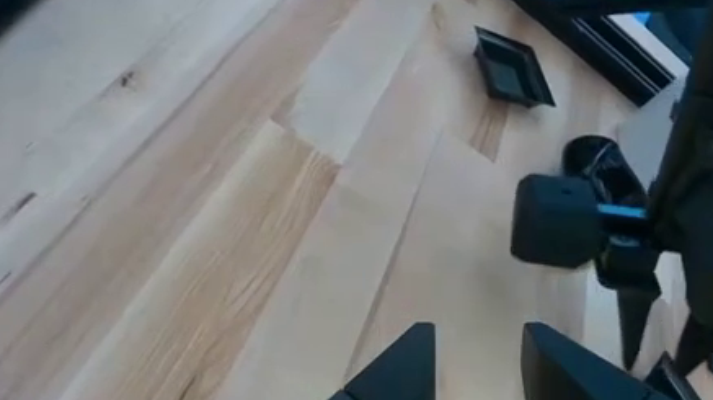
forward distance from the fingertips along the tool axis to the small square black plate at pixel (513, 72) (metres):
0.342
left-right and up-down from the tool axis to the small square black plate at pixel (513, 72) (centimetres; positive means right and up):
(5.0, 5.1)
